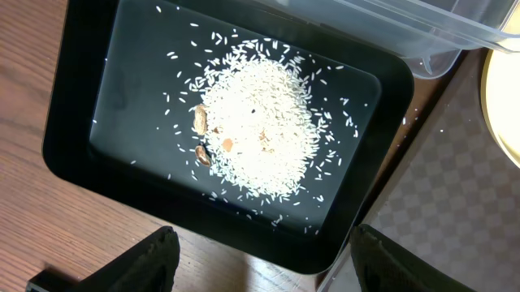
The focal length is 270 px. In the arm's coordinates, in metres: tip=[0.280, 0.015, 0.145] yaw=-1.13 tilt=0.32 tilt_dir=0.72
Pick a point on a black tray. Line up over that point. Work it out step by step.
Black tray: at (91, 150)
Spot straight below the gripper: (275, 158)
Error right in the picture ≈ -0.189 m
Error up in the picture ≈ 0.002 m
Picture right, in the arm's axes = (cos(yaw), sin(yaw)) = (cos(-1.13), sin(-1.13)) = (0.427, -0.904)
Picture up, in the arm's axes = (-sin(yaw), cos(yaw)) = (0.904, 0.427)
Move = error right × picture right + error up × picture up = -0.189 × (0.427, -0.904) + 0.002 × (0.904, 0.427) = (-0.079, 0.172) m
Goal = tip + move = (0.280, 0.015) + (-0.079, 0.172) = (0.201, 0.187) m
Length of the move = √((-0.079)² + 0.172²) = 0.189 m
Lined up before moving (within 0.02 m)? 0.189 ≥ 0.02, so no
